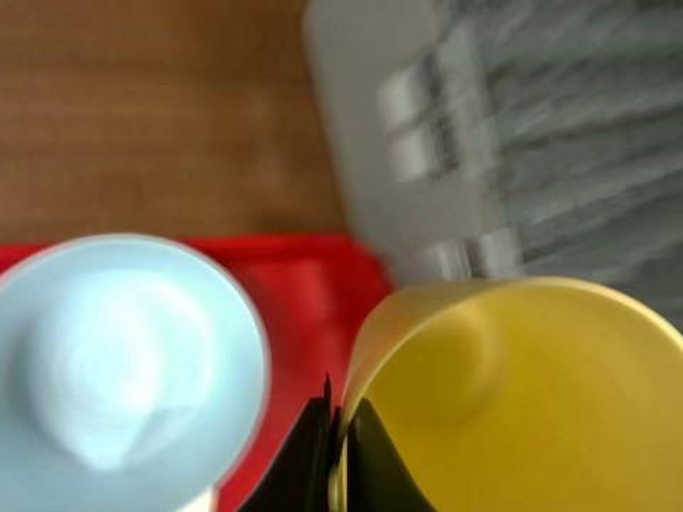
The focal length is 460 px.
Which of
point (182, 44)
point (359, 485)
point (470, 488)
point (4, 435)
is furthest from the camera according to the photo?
point (182, 44)

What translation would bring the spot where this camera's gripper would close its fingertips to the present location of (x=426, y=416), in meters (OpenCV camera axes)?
(0.028, 0.017, 0.051)

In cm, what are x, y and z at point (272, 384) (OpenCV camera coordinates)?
(-3.7, 6.9, 24.7)

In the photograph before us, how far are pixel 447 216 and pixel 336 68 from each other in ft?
0.36

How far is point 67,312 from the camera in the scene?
0.658 ft

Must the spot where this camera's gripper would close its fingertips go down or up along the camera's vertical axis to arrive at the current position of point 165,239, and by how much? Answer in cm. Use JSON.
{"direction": "up", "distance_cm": 4.2}

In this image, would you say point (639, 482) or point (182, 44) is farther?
point (182, 44)

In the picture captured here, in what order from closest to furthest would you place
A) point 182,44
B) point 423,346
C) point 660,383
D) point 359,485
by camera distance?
point 359,485 < point 660,383 < point 423,346 < point 182,44

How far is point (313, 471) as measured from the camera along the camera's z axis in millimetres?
64

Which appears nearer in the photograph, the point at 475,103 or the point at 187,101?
the point at 475,103

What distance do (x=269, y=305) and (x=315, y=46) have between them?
0.15m

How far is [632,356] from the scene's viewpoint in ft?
0.35

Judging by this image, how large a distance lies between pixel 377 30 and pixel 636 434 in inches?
8.03

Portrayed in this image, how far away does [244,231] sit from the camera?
0.796ft

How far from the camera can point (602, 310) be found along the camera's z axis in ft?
0.34

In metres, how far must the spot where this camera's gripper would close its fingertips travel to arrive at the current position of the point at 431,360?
0.06

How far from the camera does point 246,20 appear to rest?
9.72 inches

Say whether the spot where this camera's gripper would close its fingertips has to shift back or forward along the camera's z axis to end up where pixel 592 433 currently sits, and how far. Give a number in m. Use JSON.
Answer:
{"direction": "forward", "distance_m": 0.021}

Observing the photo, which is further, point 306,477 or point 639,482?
point 639,482

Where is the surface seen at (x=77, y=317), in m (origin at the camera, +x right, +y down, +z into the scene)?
(-0.117, 0.027, 0.203)

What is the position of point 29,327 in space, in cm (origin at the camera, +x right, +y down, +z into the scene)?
(-13.1, 3.0, 19.2)

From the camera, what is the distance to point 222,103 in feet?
0.79

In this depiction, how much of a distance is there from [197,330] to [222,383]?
0.03 m

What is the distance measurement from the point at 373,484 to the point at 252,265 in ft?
0.63

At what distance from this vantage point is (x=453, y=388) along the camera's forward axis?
149 mm

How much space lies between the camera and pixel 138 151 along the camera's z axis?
22.0 centimetres
